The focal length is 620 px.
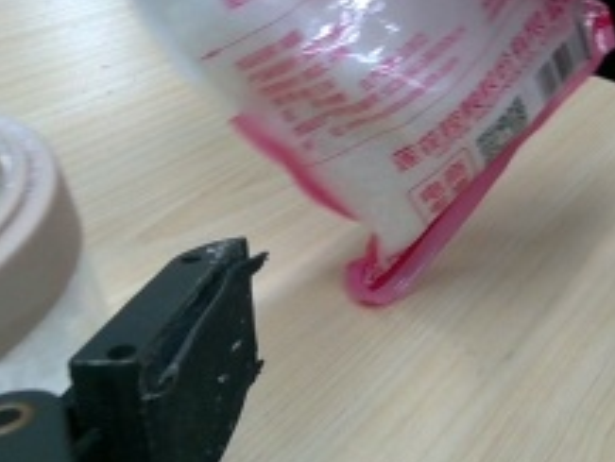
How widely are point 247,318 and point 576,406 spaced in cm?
13.4

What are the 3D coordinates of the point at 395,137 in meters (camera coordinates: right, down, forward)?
(0.027, -0.028, 0.185)

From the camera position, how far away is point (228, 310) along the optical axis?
89 mm

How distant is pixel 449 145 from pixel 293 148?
4.9cm

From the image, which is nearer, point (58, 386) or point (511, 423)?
point (58, 386)

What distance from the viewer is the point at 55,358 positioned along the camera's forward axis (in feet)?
0.414

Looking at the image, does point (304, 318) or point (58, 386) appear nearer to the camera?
point (58, 386)

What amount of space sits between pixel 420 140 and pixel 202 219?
0.111 metres

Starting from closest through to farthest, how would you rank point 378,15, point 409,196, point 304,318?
point 378,15 → point 409,196 → point 304,318

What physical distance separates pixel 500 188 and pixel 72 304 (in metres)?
0.202

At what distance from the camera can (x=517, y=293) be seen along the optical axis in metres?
0.223

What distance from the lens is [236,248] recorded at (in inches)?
3.79

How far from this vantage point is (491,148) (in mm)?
197

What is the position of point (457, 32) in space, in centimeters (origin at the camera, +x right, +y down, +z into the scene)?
(4.5, -6.0, 18.1)

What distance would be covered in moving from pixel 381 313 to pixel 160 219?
103 millimetres

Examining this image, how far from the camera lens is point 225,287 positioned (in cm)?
8.9

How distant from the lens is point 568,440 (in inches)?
6.88

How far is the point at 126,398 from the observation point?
0.229 ft

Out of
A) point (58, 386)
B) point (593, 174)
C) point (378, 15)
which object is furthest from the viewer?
point (593, 174)

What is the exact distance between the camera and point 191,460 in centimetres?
7.7

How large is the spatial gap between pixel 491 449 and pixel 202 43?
0.460ft

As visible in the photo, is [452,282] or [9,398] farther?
[452,282]

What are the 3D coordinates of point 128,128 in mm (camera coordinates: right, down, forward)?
(-86, -51, 324)
